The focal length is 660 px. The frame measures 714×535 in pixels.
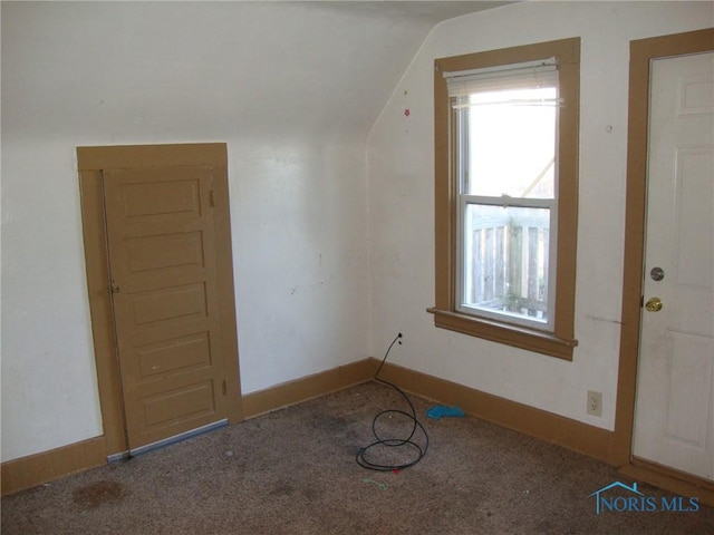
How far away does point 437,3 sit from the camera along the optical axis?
3.24m

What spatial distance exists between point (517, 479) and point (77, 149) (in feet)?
8.72

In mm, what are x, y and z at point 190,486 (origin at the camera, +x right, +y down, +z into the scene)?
(-812, 1067, 3203)

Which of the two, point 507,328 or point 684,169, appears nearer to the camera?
point 684,169

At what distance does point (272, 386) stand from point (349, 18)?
2179 mm

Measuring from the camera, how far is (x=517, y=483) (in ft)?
10.3

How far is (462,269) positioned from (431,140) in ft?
2.56

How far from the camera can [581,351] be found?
3.30m

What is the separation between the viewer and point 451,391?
13.1 feet

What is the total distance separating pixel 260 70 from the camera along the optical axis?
333 cm

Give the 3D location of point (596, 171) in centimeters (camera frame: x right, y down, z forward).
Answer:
(114, -46, 312)

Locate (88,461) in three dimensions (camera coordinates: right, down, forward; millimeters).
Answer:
(-1385, 1005, 3396)

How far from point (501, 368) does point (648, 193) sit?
4.19 feet

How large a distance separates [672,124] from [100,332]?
2893 mm

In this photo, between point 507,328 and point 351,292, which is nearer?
point 507,328

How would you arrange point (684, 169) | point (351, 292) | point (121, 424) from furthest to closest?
point (351, 292), point (121, 424), point (684, 169)

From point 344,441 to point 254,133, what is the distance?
1808 mm

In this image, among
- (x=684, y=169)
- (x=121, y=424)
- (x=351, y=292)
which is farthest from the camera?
(x=351, y=292)

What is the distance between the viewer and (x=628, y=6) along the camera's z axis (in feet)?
9.55

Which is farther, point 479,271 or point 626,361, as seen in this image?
point 479,271

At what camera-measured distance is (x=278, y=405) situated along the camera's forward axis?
4.08 metres

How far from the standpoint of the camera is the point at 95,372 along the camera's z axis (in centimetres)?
339

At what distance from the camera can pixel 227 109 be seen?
3486 mm
